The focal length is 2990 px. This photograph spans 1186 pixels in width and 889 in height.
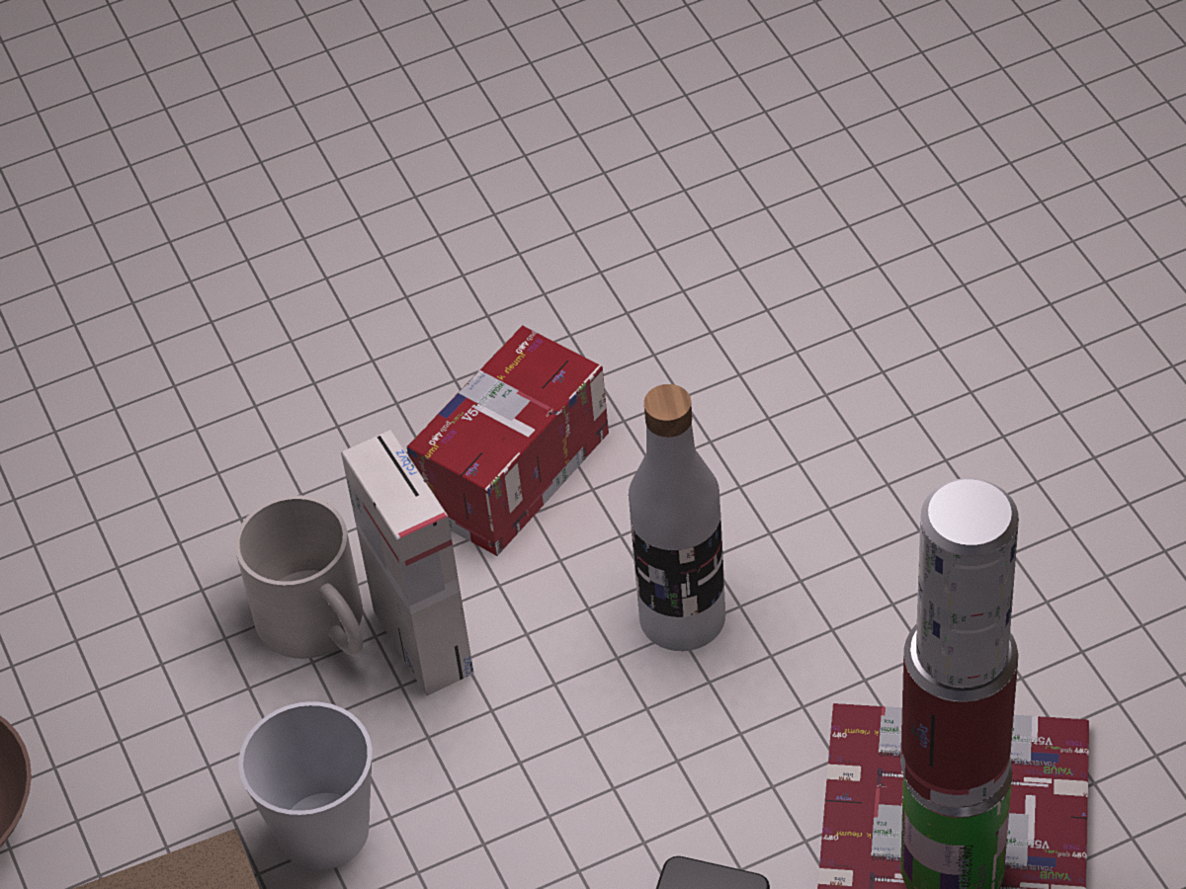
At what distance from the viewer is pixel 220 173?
2.368 metres

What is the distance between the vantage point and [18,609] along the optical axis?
2.107 m

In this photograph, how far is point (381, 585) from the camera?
79.46 inches

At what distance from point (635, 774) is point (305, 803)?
8.65 inches

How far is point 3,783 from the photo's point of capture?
199.8cm

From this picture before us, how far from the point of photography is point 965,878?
6.098 ft

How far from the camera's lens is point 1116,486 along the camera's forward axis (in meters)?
2.114

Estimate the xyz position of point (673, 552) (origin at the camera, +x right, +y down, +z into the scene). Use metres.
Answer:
(0.053, 0.071, 1.961)

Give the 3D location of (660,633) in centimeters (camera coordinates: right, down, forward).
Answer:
(4.6, 12.9, 203.8)

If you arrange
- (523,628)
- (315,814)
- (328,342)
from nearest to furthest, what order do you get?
(315,814), (523,628), (328,342)

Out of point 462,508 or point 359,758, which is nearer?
point 359,758

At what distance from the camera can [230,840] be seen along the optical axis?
1.903 meters

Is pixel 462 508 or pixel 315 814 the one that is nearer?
pixel 315 814

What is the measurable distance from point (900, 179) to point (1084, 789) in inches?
22.58

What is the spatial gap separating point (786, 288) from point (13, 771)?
2.235ft

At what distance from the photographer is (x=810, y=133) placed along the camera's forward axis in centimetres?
235.4

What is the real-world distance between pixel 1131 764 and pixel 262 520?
608 mm
